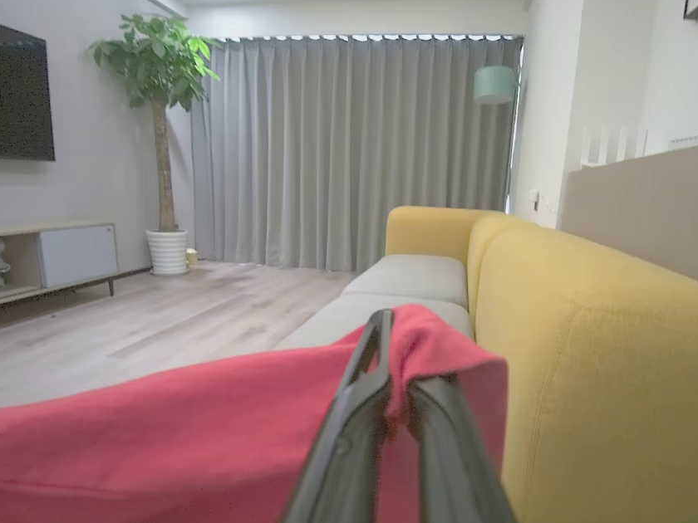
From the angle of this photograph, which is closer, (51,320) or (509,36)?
(51,320)

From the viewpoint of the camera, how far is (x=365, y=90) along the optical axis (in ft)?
12.37

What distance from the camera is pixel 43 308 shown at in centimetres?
264.3

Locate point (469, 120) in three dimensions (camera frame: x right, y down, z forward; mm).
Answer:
(1055, -1237, 3573)

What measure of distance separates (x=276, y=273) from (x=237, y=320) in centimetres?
136.7

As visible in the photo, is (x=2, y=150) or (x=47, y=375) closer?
(x=47, y=375)

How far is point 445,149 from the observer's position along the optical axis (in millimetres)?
3652

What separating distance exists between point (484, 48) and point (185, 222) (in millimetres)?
3151

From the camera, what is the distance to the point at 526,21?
11.005 ft

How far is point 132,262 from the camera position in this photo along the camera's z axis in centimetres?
354.5

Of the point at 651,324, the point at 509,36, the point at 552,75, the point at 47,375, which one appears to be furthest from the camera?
the point at 509,36

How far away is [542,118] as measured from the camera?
222.3 centimetres

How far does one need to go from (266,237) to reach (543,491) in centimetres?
388.1

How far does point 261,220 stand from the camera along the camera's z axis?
13.725 feet

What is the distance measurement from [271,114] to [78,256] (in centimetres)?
213.0

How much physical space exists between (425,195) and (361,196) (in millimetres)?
599

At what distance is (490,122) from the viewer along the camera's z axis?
3527mm

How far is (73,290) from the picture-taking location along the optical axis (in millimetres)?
3069

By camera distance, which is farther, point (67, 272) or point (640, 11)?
point (67, 272)

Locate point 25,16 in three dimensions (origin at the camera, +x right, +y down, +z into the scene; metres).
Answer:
(-1.897, -1.443, 2.616)

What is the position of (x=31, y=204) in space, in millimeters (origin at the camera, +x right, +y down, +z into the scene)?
(-1961, -348, 2741)

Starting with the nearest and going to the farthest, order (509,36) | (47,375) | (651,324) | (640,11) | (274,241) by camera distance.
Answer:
(651,324) → (640,11) → (47,375) → (509,36) → (274,241)

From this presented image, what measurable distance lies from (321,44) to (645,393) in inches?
158.70
